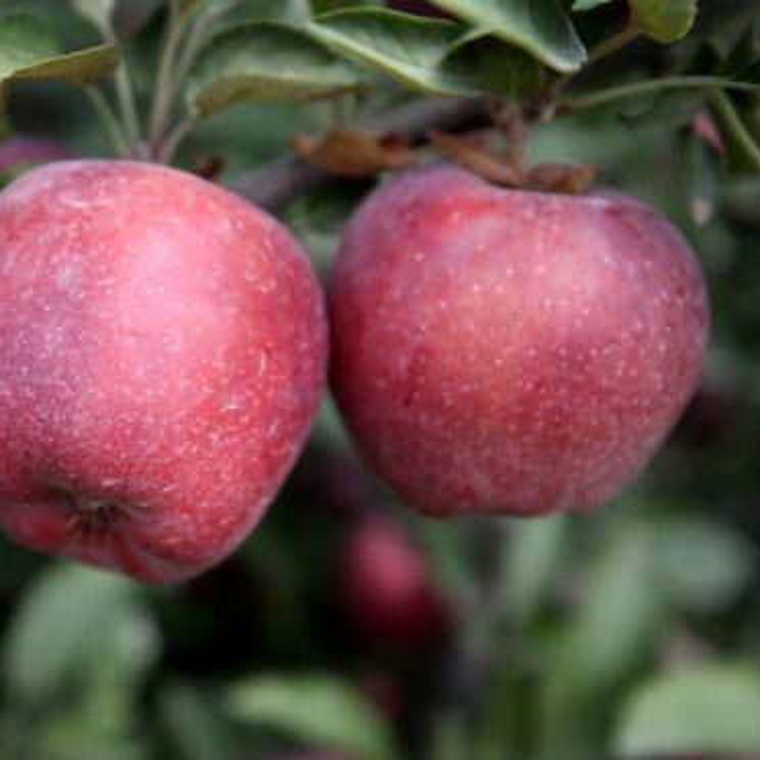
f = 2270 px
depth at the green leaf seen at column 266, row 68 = 18.2in
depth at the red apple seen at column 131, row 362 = 16.9in
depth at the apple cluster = 16.9in
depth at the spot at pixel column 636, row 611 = 24.9in
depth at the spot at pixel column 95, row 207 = 17.4in
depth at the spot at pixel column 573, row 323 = 17.5in
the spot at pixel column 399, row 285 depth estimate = 18.0in
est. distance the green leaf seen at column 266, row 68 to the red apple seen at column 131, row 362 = 2.9in
